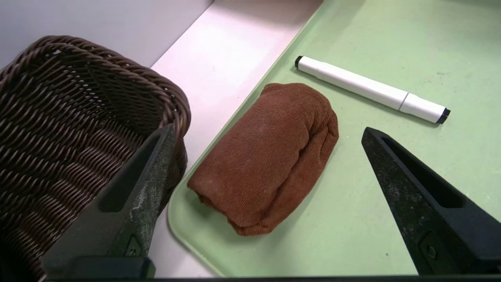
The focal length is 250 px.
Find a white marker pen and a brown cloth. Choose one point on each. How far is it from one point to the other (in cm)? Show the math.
White marker pen: pixel (380, 92), depth ≈ 23.5 cm
Brown cloth: pixel (255, 177), depth ≈ 18.0 cm
Difference in the image plane ≈ 13.8 cm
Depth difference = 23.5 - 18.0 = 5.5 cm
Straight-line distance = √(difference in the image plane² + depth difference²) = √(13.8² + 5.5²) = 14.9 cm
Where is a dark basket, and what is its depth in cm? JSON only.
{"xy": [87, 102], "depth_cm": 28.0}
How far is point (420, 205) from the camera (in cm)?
7.9
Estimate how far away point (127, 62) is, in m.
0.200
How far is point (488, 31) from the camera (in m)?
0.257
